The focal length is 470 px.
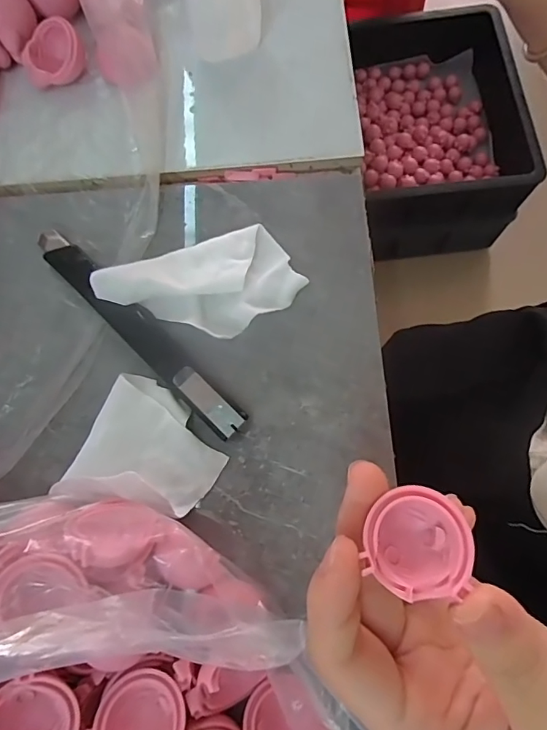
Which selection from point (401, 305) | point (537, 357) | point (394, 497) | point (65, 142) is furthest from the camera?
point (401, 305)

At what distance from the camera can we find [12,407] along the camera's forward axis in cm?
21.0

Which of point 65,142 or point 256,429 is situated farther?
point 65,142

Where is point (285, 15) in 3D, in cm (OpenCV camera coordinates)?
(0.7, -19.2, 25.9)

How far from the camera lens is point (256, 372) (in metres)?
0.210

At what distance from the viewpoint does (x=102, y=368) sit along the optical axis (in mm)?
213

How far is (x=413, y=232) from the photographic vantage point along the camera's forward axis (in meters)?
0.947

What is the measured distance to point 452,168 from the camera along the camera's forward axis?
95.2 centimetres

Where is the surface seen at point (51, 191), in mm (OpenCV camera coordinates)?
(-111, -87, 237)

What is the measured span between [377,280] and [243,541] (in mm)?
909

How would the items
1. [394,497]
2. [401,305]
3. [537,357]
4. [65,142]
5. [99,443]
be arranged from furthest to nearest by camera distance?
[401,305], [537,357], [65,142], [99,443], [394,497]

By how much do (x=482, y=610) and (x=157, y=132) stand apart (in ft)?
0.807

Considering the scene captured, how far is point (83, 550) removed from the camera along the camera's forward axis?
0.148 meters

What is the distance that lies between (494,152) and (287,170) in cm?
92.7

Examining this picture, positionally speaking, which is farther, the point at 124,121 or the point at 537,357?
the point at 537,357

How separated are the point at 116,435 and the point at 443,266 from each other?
99.6cm

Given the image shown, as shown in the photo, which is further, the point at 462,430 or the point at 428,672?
the point at 462,430

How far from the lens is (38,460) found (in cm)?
20.4

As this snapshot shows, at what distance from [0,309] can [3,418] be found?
0.170 feet

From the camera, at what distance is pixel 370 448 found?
20.1 cm

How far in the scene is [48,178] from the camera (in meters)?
0.238

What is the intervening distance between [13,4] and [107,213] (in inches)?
4.60

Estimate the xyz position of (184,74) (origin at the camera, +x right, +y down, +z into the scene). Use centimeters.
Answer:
(-4.7, -15.2, 24.8)
